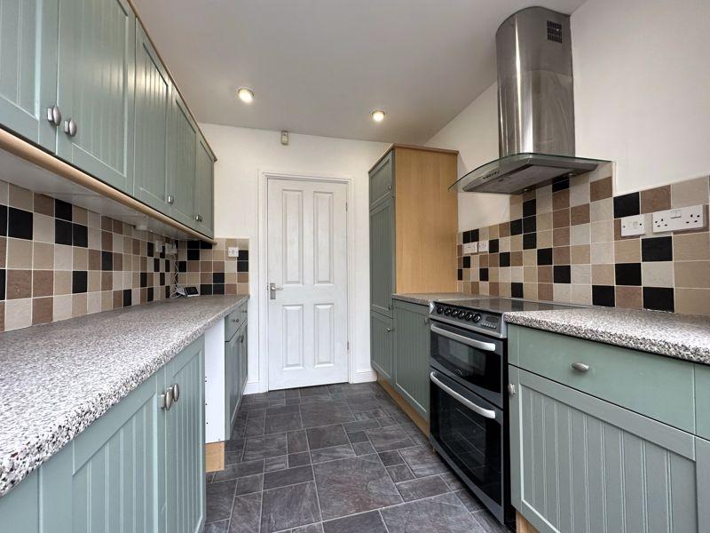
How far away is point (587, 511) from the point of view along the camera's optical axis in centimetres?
94

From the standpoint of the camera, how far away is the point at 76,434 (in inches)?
17.2

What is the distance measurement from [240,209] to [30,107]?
209cm

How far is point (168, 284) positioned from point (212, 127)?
4.85 feet

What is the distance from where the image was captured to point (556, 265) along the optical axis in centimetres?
171

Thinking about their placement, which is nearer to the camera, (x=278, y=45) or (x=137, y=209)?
(x=137, y=209)

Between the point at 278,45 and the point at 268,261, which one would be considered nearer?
the point at 278,45

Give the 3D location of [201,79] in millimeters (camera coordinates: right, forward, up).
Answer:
(-1077, 2102, 1314)

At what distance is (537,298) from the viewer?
1833 mm

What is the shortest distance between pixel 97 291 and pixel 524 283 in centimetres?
243

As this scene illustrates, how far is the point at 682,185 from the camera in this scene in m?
1.20

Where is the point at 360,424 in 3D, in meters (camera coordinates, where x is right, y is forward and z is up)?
(0.04, 2.17, -1.14)

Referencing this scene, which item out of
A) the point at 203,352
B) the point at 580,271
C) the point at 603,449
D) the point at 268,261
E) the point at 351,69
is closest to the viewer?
the point at 603,449

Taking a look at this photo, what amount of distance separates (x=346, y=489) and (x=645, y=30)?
255 cm

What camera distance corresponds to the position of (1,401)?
45cm

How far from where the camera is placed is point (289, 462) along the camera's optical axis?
5.70 feet

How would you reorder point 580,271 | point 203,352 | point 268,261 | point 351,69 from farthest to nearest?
point 268,261, point 351,69, point 580,271, point 203,352

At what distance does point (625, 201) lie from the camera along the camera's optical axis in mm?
1385

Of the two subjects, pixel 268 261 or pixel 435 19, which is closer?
pixel 435 19

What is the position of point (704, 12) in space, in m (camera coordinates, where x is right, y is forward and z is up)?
(1.33, 1.13, 0.96)

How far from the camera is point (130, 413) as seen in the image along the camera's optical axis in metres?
0.65

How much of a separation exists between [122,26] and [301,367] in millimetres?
2622

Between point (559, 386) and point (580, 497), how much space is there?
336mm
